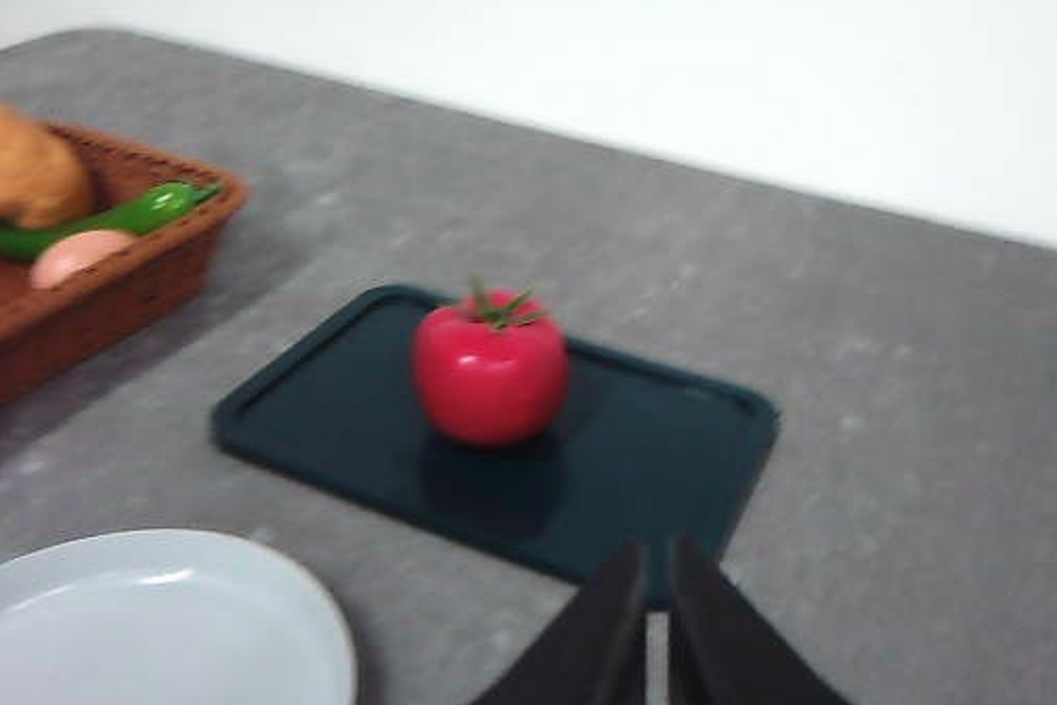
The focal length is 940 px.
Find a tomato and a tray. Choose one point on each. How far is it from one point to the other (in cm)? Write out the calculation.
Tomato: at (491, 368), depth ≈ 44.6 cm
Tray: at (636, 450), depth ≈ 49.4 cm
Difference in the image plane ≈ 8.1 cm
Depth difference = 49.4 − 44.6 = 4.8 cm
Straight-line distance = √(difference in the image plane² + depth difference²) = √(8.1² + 4.8²) = 9.4 cm
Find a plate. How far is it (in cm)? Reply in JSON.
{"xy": [135, 682], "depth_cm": 36.0}
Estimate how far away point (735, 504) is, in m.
0.464
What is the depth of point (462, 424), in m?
0.454
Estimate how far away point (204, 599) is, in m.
0.393
